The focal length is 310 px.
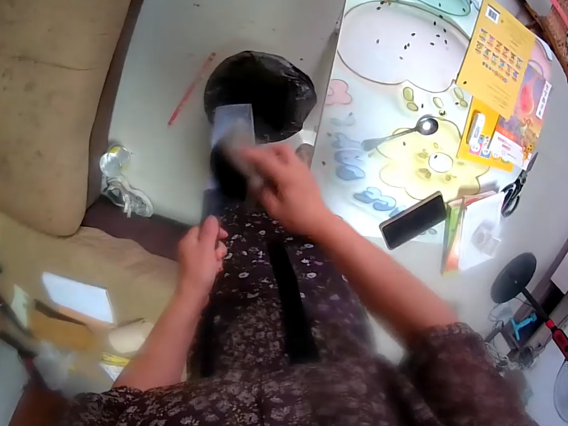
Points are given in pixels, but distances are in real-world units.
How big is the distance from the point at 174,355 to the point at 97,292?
719mm

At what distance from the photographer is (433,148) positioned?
22.81 inches

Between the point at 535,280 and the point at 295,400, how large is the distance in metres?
2.19

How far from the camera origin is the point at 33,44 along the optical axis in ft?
1.67

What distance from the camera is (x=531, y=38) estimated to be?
44.1 cm

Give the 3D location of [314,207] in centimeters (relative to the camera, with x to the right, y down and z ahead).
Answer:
(3.6, -0.6, 36.5)

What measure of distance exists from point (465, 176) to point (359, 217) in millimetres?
279

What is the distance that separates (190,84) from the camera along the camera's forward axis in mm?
956

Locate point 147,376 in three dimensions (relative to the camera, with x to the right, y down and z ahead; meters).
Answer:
(-0.167, 0.205, 0.311)

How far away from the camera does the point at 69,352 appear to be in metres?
0.93

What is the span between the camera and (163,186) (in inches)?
44.81

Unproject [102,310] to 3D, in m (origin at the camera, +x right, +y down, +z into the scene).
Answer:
(-0.615, 0.344, 0.868)

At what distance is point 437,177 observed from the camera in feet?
2.02

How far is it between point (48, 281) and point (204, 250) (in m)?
0.86

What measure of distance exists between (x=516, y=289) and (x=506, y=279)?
20.1 centimetres

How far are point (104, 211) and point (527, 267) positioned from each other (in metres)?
2.38

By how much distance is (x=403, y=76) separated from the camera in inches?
20.04

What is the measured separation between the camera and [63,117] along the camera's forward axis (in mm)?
615
